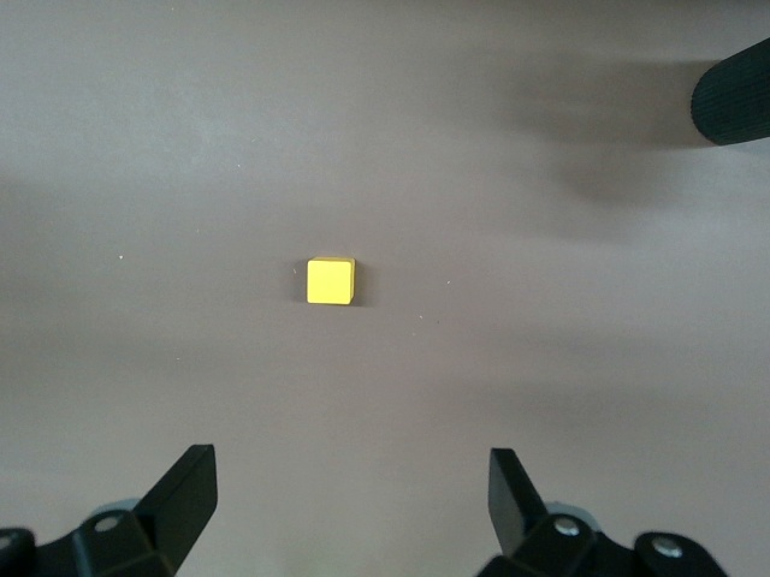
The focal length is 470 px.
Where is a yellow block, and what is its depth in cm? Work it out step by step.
Location: (330, 273)
Endpoints: (307, 281), (354, 281)
Apparent size = 354 − 307 = 47 px
Real size ≈ 5.4 cm
Distance from the camera = focal length × real size ÷ apparent size = 470 × 5.4 ÷ 47 = 54.0 cm
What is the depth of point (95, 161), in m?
0.564
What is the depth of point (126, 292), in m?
0.593
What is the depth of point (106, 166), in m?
0.565
